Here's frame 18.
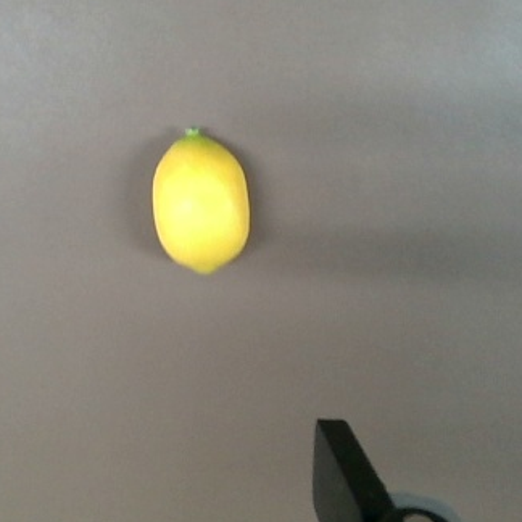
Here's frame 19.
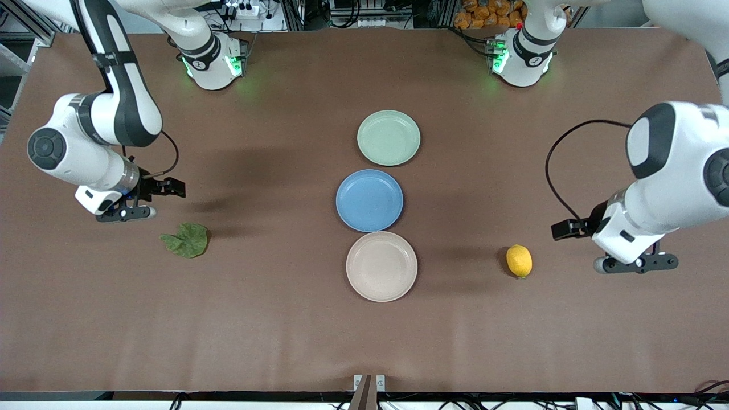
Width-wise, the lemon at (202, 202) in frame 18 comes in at 0.06 m.
